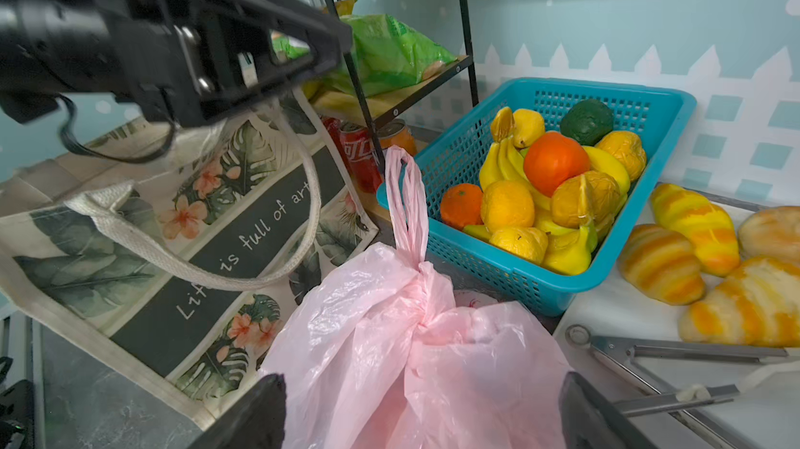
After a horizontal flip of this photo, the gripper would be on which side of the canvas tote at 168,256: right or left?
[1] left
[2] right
[1] left
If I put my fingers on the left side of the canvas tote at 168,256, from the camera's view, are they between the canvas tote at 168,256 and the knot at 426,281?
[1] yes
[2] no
[2] no
